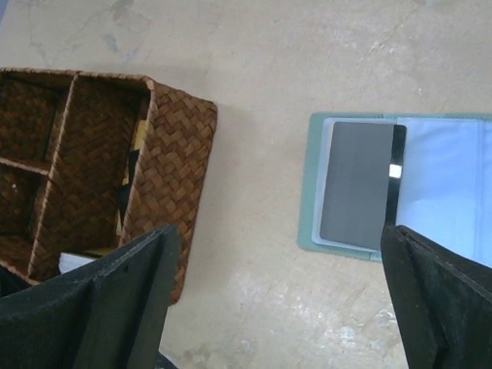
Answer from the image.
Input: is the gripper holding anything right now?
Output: no, there's nothing between its fingers.
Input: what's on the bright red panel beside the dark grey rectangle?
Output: the panel beside the dark grey rectangle is actually pale blue, not red, and it looks blank.
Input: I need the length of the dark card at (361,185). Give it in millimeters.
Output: 90 mm
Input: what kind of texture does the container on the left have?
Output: it has a woven, basket-like texture.
